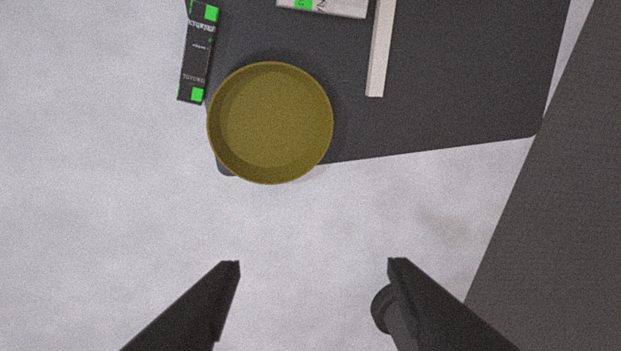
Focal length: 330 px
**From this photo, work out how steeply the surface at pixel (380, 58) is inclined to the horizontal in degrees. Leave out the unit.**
0

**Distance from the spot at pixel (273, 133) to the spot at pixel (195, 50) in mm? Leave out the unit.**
103

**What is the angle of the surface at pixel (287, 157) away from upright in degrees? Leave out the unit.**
90

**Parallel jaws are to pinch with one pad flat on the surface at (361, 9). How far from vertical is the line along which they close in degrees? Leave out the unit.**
0

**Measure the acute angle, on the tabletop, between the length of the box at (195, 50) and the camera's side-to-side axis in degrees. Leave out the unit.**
73

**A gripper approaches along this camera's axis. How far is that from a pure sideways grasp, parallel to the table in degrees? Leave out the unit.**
64

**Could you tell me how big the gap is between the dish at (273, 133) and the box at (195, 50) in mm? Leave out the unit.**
10

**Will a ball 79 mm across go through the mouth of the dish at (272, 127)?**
yes

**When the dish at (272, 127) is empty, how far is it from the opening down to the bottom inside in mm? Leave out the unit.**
21

